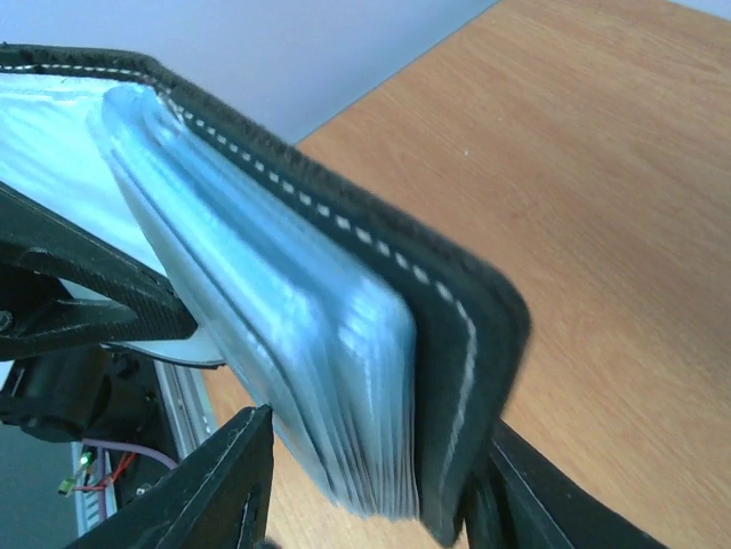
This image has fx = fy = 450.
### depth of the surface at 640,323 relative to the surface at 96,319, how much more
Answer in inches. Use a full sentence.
From the viewpoint, the surface at 640,323 is farther than the surface at 96,319 by approximately 9.1 in.

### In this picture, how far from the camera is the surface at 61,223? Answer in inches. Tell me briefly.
The scene depth at the surface at 61,223 is 4.6 in.

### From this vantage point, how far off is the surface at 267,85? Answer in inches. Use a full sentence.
The surface at 267,85 appears at a camera distance of 25.1 in.

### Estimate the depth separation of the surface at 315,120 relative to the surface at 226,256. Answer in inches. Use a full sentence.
The surface at 315,120 is more remote from the camera than the surface at 226,256 by 24.8 in.

